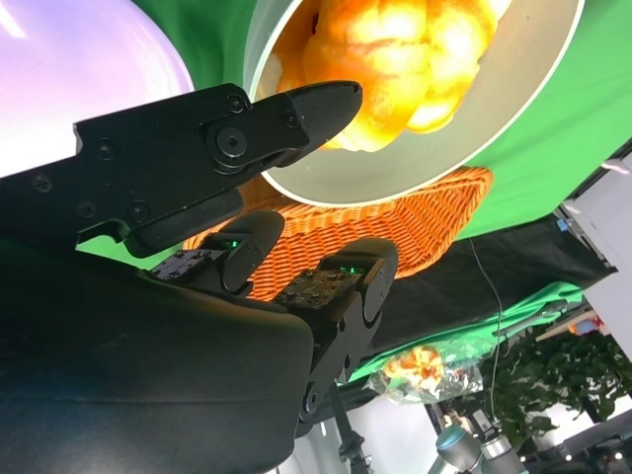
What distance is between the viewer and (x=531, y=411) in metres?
3.93

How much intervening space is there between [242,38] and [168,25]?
4.7 cm

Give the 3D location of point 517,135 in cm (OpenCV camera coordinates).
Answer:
(24.5, -12.5, 47.4)

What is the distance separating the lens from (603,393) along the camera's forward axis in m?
3.76

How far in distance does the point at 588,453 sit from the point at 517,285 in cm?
422.3

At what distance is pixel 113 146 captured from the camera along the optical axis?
6.7 centimetres

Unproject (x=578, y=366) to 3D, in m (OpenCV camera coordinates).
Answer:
(2.613, 1.331, 3.859)

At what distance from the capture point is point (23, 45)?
0.686 feet

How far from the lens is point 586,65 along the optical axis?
1.332ft

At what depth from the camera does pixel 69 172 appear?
0.06m

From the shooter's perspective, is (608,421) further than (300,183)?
Yes

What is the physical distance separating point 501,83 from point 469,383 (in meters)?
0.87

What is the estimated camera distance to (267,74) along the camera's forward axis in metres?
0.21

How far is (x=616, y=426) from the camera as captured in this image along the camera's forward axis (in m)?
3.77

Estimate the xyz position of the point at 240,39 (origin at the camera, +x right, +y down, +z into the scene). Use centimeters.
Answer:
(-5.4, -13.2, 25.6)

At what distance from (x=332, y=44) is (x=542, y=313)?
1.13 metres

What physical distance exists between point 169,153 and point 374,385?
1.05 meters

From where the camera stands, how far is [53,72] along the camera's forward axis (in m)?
0.23

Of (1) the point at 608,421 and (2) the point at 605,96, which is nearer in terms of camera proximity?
(2) the point at 605,96

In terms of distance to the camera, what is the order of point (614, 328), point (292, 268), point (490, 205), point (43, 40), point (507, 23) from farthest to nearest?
1. point (614, 328)
2. point (490, 205)
3. point (292, 268)
4. point (507, 23)
5. point (43, 40)

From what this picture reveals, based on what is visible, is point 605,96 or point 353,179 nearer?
point 353,179

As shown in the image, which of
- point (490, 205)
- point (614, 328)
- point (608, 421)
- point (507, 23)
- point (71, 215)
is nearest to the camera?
point (71, 215)

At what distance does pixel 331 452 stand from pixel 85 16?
1611mm
